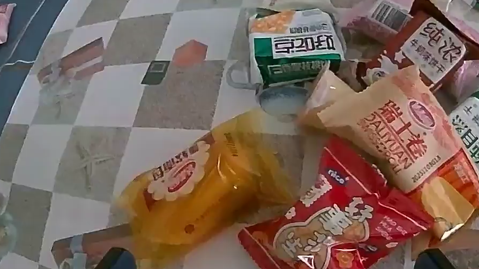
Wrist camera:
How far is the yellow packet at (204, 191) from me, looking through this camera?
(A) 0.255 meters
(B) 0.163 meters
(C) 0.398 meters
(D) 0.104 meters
B

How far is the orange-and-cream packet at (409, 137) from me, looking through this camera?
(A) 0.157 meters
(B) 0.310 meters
A

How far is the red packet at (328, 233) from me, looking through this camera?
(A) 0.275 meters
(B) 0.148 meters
B

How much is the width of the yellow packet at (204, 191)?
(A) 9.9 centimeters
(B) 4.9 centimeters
B

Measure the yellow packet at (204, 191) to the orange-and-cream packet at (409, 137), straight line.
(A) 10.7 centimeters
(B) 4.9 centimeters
A

